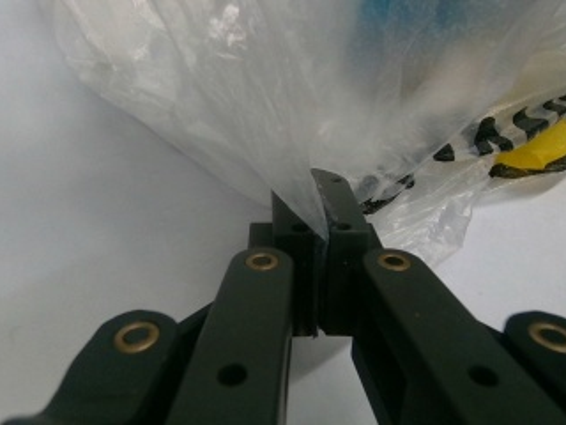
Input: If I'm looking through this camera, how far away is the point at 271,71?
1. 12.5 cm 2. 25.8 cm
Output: 1.
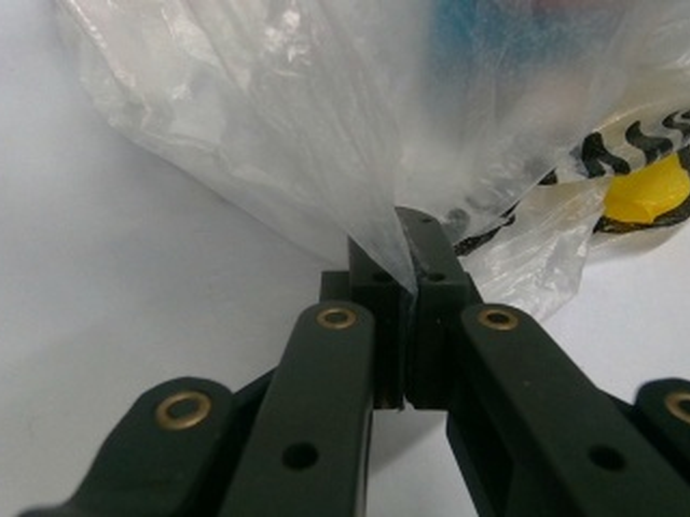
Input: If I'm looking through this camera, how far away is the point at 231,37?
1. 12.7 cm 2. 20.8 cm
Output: 1.
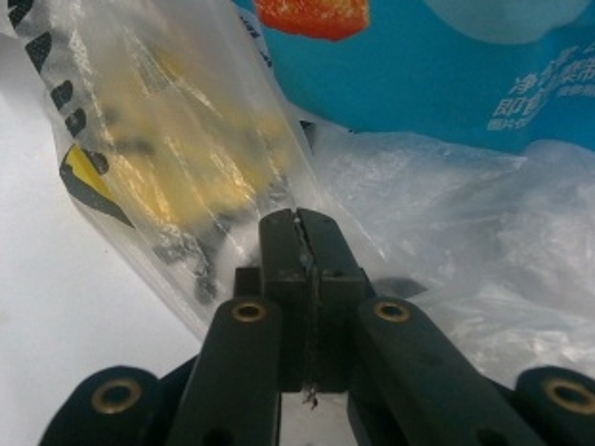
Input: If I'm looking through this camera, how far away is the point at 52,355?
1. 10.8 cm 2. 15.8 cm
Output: 1.
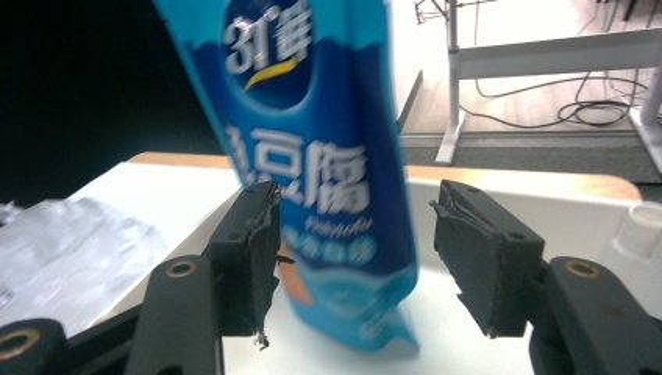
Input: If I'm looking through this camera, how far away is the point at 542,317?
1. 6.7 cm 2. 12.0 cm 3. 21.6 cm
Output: 1.
